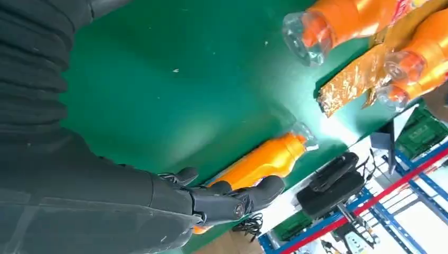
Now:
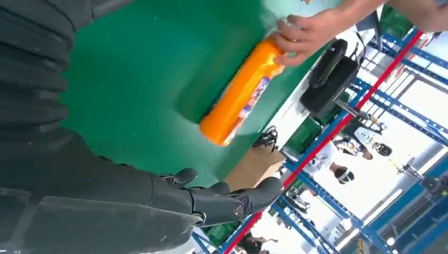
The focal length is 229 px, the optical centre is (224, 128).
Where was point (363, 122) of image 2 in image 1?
[356, 226]
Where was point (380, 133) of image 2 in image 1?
[372, 246]
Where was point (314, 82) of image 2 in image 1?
[315, 185]
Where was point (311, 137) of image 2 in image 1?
[299, 227]
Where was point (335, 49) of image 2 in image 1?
[345, 159]
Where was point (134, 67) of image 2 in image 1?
[121, 136]
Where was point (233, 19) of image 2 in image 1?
[248, 113]
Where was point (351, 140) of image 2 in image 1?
[339, 242]
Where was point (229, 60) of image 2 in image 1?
[232, 148]
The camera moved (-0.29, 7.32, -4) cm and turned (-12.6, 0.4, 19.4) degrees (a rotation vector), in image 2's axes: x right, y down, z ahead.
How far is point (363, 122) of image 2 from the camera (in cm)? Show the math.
Same point in image 1: (356, 226)
Lens distortion: small
Corrected for the turn = (356, 226) rotated by (12.6, -0.4, -19.4) degrees = (364, 126)
Parallax in y = 126 − 122 = 4 px, too small to triangulate
Depth by eye ≈ 295.0 cm
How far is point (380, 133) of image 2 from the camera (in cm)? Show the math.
Same point in image 1: (372, 246)
Lens distortion: small
Corrected for the turn = (372, 246) rotated by (12.6, -0.4, -19.4) degrees = (382, 138)
Parallax in y = 138 − 133 = 5 px, too small to triangulate
Depth by eye ≈ 286.1 cm
